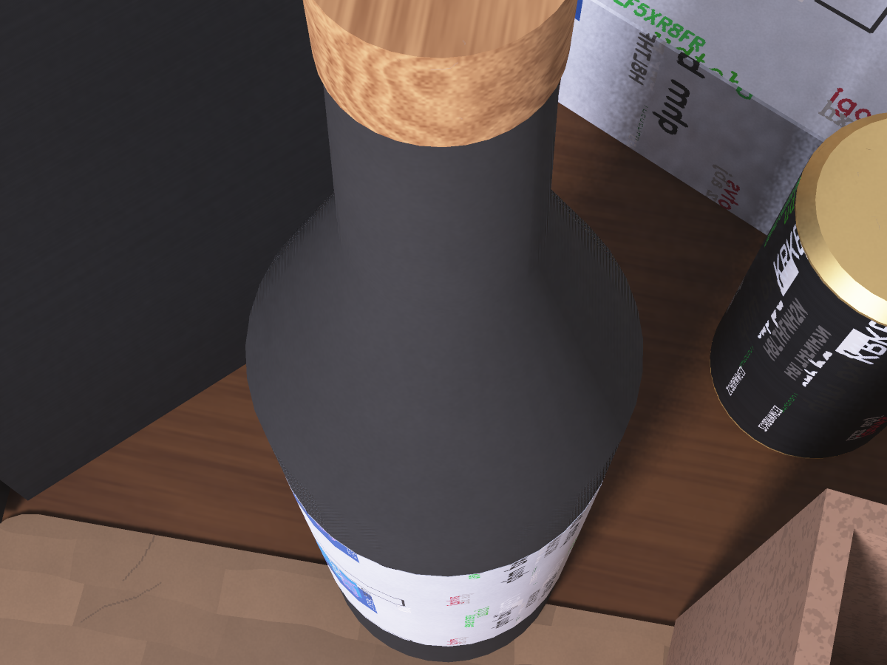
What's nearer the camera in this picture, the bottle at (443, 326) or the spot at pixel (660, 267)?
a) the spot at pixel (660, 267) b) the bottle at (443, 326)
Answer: b) the bottle at (443, 326)
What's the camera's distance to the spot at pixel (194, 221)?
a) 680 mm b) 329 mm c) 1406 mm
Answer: b) 329 mm
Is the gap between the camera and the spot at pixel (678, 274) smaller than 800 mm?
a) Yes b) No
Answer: a) Yes
